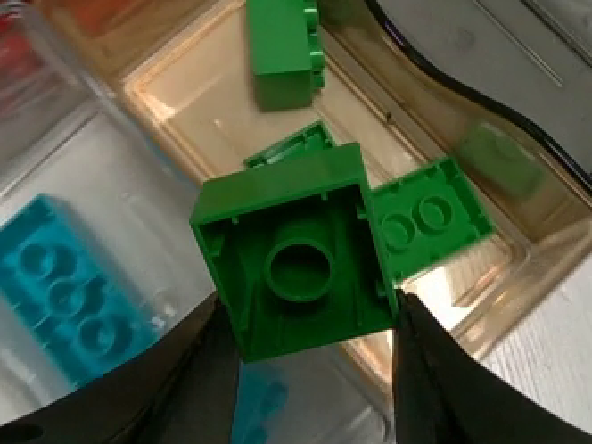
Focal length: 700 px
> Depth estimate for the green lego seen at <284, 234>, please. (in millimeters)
131 mm or so.
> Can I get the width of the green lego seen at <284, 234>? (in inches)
About 1.2 in, judging by the image.
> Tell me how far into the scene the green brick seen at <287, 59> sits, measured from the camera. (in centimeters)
Roughly 22.9 cm.
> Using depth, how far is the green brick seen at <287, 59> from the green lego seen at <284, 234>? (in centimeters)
Estimated: 11.4 cm.
